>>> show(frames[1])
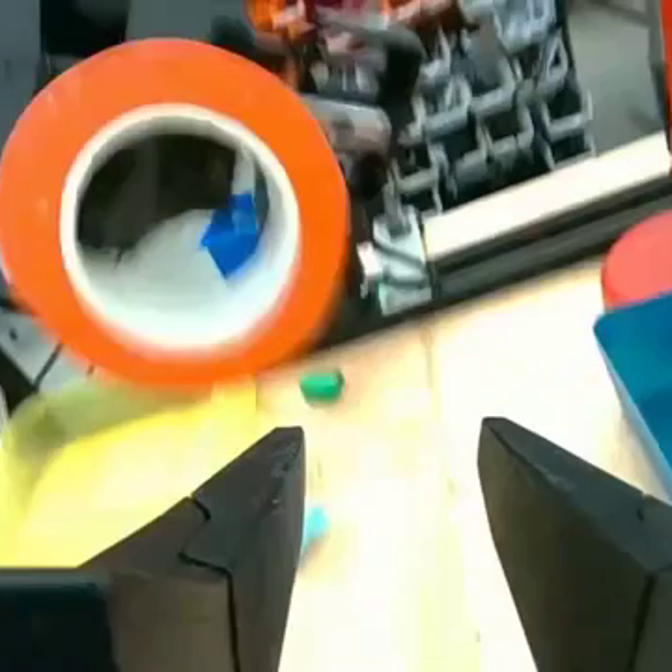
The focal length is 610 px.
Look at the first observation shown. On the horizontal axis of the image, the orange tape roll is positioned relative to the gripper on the left.
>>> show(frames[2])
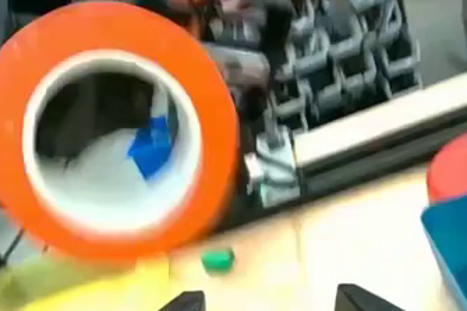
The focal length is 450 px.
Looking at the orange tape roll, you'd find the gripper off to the right in this shot.
